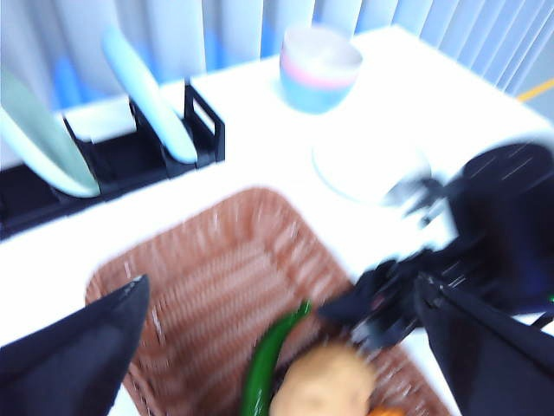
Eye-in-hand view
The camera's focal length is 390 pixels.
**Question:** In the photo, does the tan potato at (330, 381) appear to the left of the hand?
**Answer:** No

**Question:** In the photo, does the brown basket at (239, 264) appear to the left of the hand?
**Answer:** Yes

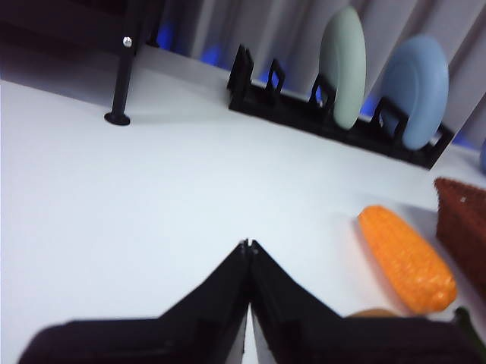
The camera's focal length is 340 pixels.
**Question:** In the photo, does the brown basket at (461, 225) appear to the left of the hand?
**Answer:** No

